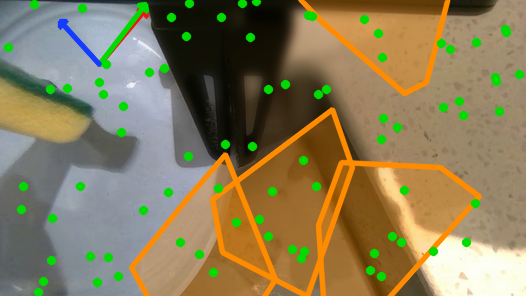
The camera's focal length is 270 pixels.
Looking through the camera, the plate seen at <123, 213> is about 13.7 cm away.
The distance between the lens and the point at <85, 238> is 13.8 cm.
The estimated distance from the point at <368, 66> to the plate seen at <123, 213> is 14.9 cm.
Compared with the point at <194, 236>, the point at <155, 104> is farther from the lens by 2.9 cm.
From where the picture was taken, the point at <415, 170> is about 13.4 cm away.
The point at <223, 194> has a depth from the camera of 12.1 cm.
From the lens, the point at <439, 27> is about 13.4 cm away.
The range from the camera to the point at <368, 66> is 13.9 cm.
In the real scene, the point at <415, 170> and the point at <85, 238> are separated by 17.3 cm, point to point.
